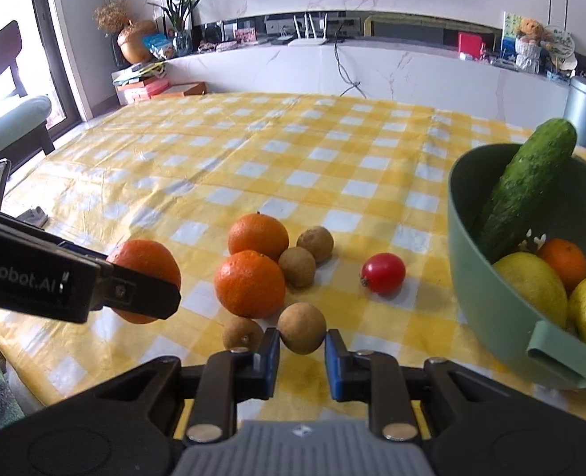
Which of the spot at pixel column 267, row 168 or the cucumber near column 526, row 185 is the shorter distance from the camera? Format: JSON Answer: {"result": "cucumber near column 526, row 185"}
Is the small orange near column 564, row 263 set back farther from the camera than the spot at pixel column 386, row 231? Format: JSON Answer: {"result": false}
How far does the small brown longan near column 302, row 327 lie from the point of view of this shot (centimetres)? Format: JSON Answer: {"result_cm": 13.1}
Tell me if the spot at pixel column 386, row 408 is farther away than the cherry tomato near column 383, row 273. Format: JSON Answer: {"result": false}
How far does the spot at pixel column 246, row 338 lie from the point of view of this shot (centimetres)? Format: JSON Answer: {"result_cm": 18.3}
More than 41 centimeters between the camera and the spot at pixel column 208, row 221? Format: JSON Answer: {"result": false}
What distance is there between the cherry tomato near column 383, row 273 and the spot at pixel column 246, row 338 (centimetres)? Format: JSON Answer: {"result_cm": 9.7}
